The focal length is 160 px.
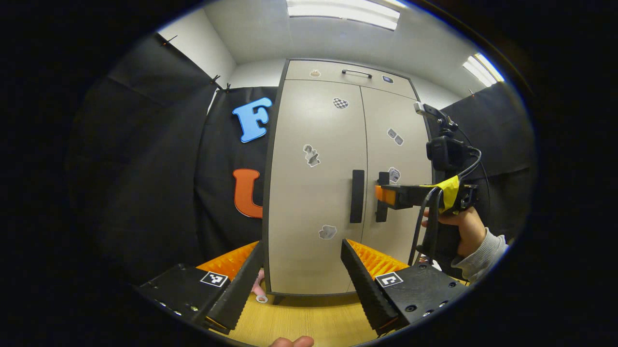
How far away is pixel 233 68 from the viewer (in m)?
1.278

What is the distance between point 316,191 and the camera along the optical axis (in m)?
0.370

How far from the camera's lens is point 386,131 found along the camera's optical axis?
15.16 inches

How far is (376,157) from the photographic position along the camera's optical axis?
379 millimetres

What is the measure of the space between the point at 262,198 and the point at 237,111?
65.2 cm

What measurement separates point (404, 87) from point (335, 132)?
0.383 m

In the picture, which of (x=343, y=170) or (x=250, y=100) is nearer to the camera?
(x=343, y=170)

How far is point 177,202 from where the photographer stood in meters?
0.560

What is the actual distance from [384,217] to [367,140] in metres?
0.228

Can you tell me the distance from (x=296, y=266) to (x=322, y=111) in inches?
19.14

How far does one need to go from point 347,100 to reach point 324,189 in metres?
0.300

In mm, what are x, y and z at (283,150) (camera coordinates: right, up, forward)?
(-60, 73, 374)

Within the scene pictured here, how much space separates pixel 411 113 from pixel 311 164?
397mm

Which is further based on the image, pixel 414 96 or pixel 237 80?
pixel 237 80

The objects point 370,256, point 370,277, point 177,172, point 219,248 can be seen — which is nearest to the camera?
point 370,277

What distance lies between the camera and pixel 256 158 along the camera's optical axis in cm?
83.6

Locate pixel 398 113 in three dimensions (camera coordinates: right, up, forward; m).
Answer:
(0.286, 0.226, 0.394)

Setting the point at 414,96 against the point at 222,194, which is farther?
the point at 222,194

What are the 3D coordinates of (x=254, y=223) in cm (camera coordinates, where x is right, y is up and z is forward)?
(-30.5, -30.8, 80.0)

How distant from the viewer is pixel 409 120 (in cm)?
39.4

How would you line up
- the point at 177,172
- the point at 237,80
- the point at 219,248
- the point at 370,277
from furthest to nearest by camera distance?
the point at 237,80 > the point at 219,248 > the point at 177,172 > the point at 370,277

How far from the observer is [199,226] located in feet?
2.374

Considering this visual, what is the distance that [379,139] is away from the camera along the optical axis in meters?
0.383
